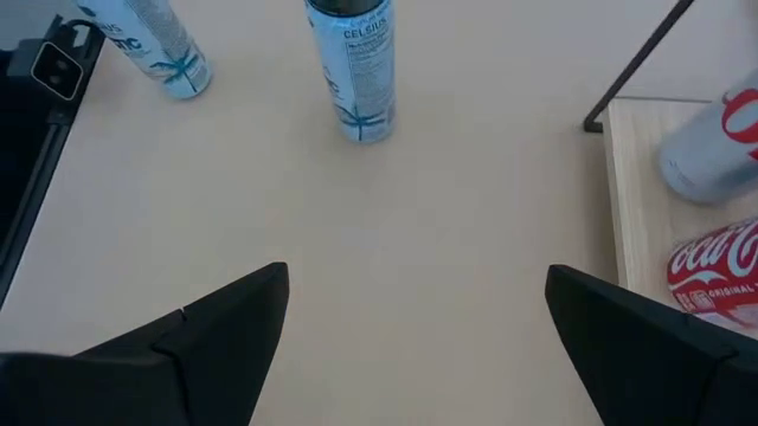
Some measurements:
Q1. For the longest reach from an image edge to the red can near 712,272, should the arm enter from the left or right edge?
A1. left

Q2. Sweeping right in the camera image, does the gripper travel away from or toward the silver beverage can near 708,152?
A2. toward

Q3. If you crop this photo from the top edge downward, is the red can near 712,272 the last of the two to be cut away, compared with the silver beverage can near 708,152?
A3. yes

